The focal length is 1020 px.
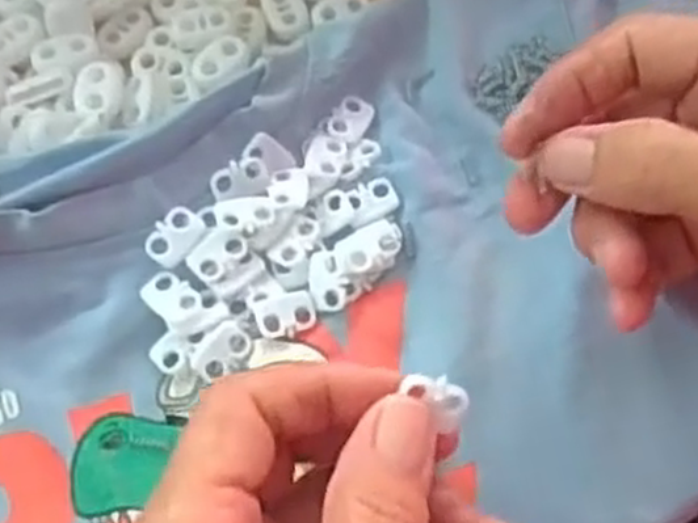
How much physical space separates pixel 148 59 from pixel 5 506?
152mm

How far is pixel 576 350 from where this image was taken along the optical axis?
31.1 cm

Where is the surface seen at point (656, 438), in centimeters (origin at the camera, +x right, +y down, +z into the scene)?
(9.1, 5.2, 30.1)

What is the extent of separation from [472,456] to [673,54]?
0.13m

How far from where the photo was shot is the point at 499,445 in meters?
0.30

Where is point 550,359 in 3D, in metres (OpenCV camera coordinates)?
(0.061, 0.030, 0.310)

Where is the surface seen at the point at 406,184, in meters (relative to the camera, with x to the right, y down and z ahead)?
(0.019, -0.025, 0.329)

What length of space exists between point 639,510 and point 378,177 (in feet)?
0.42

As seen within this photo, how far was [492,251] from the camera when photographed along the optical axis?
1.061 ft

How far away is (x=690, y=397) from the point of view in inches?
11.98

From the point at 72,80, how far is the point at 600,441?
202 millimetres

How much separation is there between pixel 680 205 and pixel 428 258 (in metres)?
0.09

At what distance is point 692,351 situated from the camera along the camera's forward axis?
0.31 metres

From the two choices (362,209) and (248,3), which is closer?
(362,209)

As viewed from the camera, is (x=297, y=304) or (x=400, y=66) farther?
(x=400, y=66)

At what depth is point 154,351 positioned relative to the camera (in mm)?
311

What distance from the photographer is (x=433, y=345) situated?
0.31 metres

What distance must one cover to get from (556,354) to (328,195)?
8.7 cm

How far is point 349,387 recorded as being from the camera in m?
0.24

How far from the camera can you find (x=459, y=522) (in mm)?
251

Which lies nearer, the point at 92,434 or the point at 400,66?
the point at 92,434
